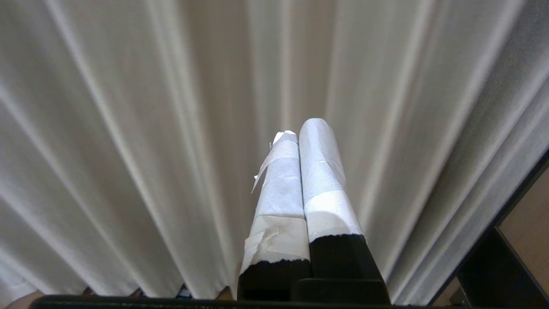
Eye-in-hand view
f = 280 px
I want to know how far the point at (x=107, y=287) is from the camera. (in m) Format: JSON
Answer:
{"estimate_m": 1.108}
